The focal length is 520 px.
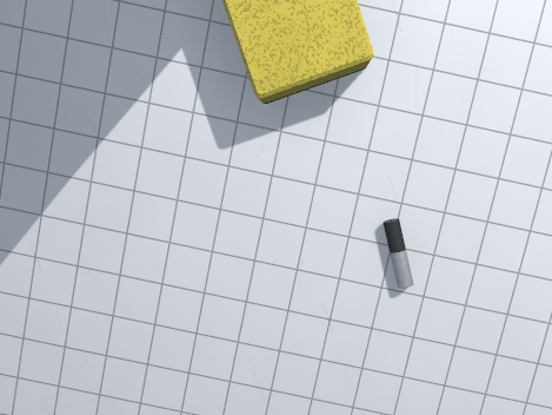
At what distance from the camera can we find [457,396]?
344 mm

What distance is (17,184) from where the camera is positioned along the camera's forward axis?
35.0cm

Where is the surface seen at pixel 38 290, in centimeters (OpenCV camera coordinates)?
(-15.8, 5.6, 35.7)

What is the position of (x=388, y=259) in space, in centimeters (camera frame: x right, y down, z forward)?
(7.4, 3.4, 33.8)

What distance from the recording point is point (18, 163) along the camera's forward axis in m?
0.349

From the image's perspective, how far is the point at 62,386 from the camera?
0.363 meters

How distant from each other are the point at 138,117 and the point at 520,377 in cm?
30.5

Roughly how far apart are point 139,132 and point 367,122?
14.6 cm

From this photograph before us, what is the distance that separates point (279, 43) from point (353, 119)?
0.070 meters

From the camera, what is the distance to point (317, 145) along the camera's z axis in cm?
33.4

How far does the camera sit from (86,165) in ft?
1.134

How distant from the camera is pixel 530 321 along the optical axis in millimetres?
335

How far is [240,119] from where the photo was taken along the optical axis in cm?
33.6

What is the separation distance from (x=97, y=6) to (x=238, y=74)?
96mm
